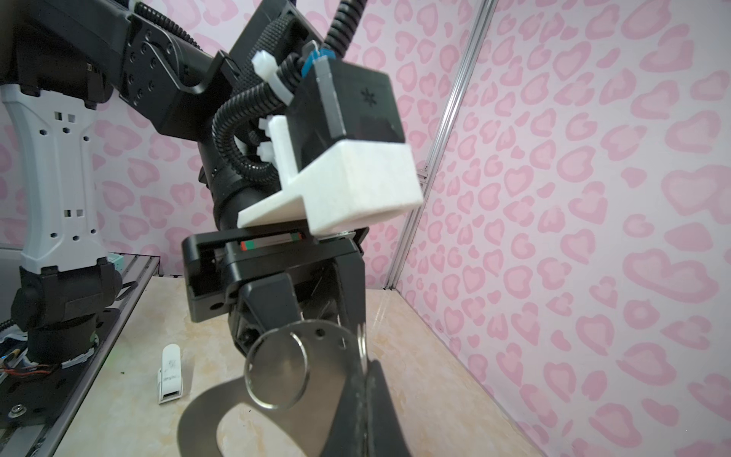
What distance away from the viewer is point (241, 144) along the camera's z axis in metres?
0.16

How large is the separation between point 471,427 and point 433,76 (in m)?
0.86

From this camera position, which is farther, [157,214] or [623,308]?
[157,214]

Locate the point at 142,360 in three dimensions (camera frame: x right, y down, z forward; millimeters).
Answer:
(-352, 196, 407)

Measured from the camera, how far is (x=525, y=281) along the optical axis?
588 mm

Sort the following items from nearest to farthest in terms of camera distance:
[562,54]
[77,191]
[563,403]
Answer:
[77,191], [563,403], [562,54]

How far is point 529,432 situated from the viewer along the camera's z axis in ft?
1.74

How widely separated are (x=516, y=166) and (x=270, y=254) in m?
0.70

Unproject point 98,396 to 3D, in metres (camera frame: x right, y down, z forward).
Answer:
(-0.358, 0.211, 0.344)

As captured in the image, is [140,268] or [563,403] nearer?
[563,403]

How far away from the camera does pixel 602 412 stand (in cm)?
44.4

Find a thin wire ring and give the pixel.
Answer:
(275, 369)

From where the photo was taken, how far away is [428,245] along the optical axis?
34.20 inches

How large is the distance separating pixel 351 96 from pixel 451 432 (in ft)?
1.87

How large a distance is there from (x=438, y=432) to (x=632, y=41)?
0.78 meters

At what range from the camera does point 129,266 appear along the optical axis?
23.62 inches

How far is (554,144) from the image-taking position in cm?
58.2

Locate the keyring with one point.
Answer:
[307,369]

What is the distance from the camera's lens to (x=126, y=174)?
0.59m
